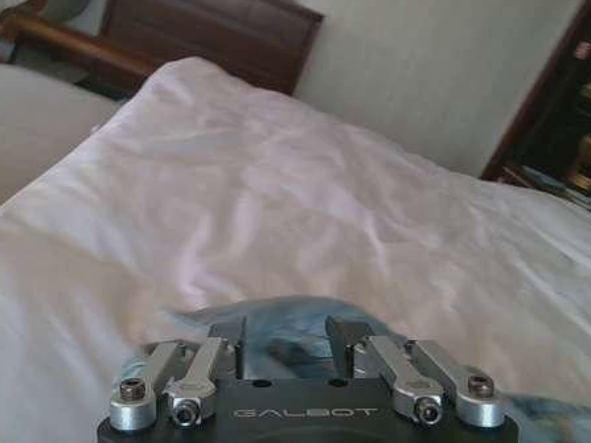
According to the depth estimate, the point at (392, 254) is 77 cm from the camera.
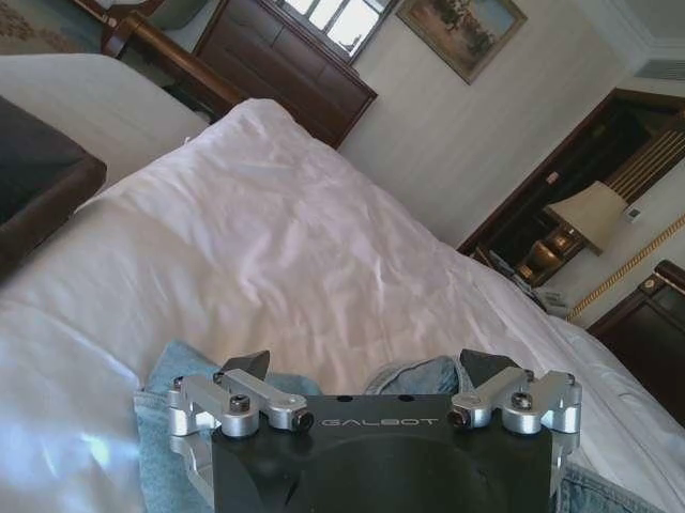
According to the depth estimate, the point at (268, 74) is 277 cm from the camera.
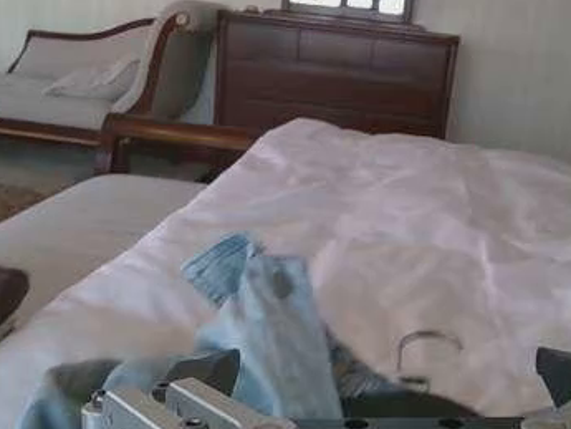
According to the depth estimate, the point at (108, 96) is 310 cm from the camera.
